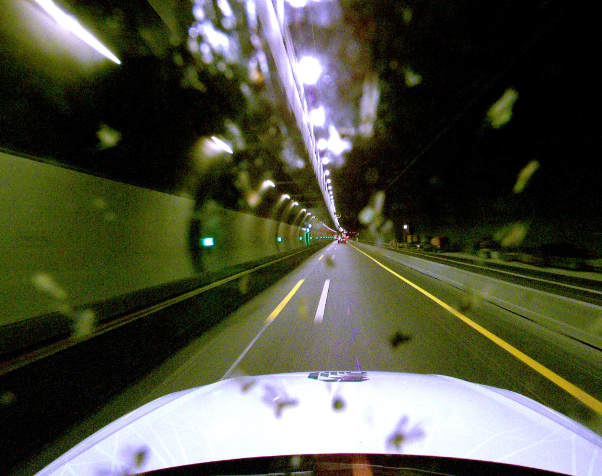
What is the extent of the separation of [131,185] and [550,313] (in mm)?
10447

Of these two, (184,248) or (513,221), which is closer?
(184,248)

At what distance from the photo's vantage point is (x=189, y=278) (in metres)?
14.1

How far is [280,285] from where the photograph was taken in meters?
11.5

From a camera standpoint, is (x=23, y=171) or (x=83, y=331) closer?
(x=83, y=331)

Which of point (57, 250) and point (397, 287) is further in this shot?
point (397, 287)

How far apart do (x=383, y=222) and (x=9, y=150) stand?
248 feet

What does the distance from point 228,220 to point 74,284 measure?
11.6m

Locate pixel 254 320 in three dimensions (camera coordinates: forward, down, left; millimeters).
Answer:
(6727, 1500, 813)

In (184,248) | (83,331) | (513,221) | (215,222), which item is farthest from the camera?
(513,221)

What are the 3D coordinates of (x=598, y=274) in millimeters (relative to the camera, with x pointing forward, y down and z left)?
(11929, 1273, -10633)

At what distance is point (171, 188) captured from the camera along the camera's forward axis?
12.7m

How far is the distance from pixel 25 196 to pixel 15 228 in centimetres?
62

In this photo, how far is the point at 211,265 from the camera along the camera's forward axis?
1693cm

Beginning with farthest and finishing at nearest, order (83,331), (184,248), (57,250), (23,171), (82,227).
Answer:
(184,248)
(82,227)
(57,250)
(23,171)
(83,331)

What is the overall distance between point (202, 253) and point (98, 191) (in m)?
7.24

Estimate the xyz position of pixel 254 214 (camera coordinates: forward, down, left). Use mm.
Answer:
(24971, -1559, 3065)

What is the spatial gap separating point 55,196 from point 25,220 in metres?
0.85

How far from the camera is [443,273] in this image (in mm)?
11482

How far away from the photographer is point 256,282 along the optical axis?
12.3m

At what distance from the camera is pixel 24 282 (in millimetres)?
7345

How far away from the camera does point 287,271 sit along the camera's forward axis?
16366 mm

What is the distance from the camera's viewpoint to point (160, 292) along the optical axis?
10151 millimetres
